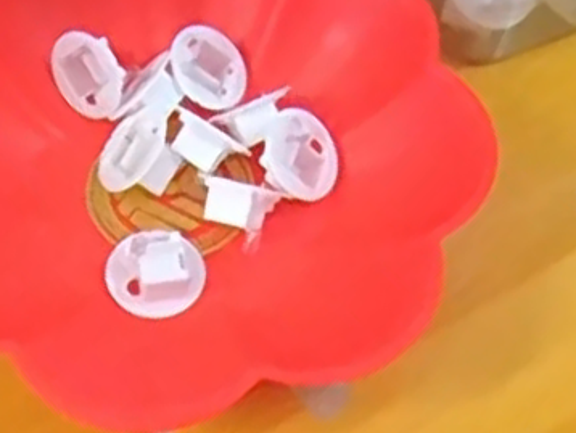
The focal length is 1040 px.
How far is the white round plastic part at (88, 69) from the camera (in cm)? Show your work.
Endpoints: (87, 32), (87, 117)
Physical size ≈ 3.2 cm
Size in pixels = 117 - 32 = 85 px
Depth = focal length * physical size / size in pixels = 1040 * 3.2 / 85 = 39.2 cm
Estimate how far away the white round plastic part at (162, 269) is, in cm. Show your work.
Endpoints: (104, 274), (206, 274)
Physical size ≈ 3.4 cm
Size in pixels = 206 - 104 = 102 px
Depth = focal length * physical size / size in pixels = 1040 * 3.4 / 102 = 34.7 cm
